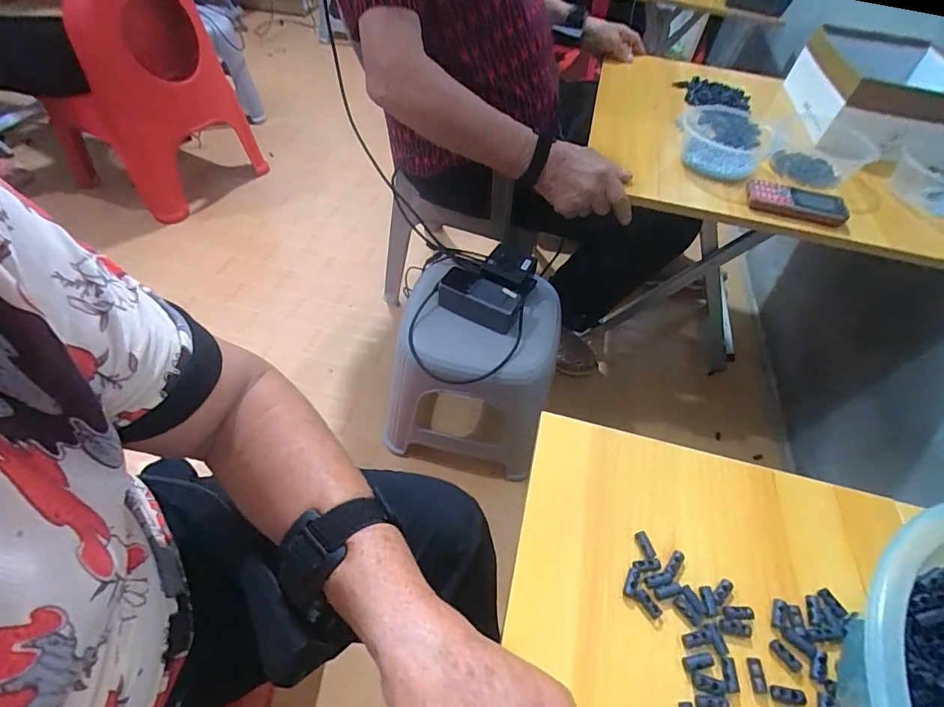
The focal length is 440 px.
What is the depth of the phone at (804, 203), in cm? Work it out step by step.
Edge pixels: (746, 192), (849, 215)
Real size across the view: about 14.6 cm
Size in pixels = sqrt((849 - 746)^2 + (215 - 192)^2) = 106 px
Distance = focal length * real size / size in pixels = 440 * 14.6 / 106 = 60.6 cm
